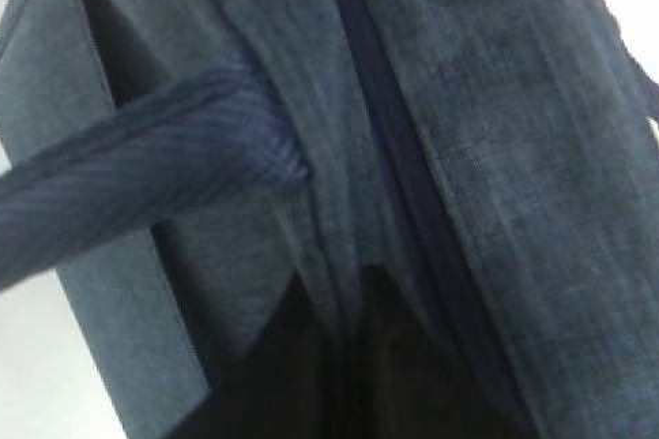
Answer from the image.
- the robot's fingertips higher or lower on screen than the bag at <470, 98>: Lower
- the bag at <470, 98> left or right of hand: Right
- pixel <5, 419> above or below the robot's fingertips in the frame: Below
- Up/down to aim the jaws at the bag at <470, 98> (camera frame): Up
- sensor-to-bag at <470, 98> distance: 108 mm
